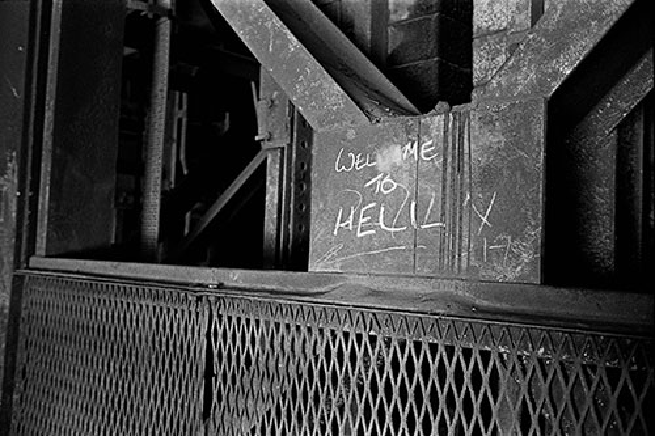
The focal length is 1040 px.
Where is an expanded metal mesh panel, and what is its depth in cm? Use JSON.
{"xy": [109, 359], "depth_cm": 348.0}
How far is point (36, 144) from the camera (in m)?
4.388
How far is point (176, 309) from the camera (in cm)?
320.0
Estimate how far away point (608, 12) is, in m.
2.507
